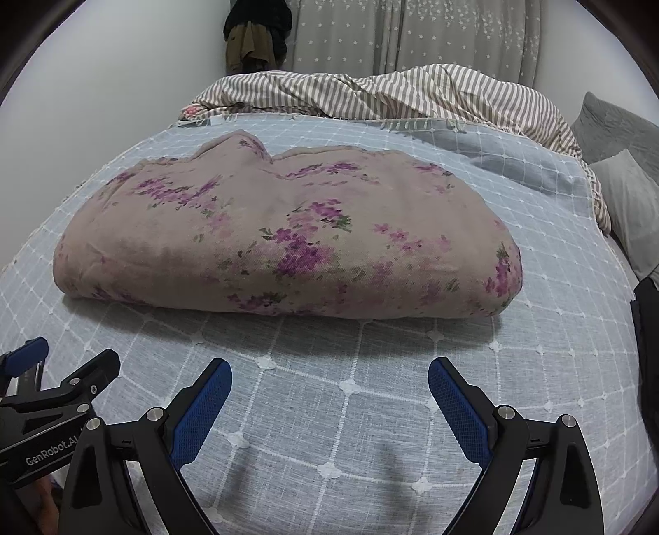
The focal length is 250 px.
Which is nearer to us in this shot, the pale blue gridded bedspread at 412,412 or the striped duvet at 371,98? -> the pale blue gridded bedspread
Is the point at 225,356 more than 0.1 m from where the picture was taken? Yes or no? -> yes
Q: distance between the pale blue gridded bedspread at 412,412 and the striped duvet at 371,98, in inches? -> 33.6 in
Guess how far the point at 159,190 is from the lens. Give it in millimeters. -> 221 mm
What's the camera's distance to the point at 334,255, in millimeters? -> 147 mm
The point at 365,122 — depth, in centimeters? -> 69.2 cm
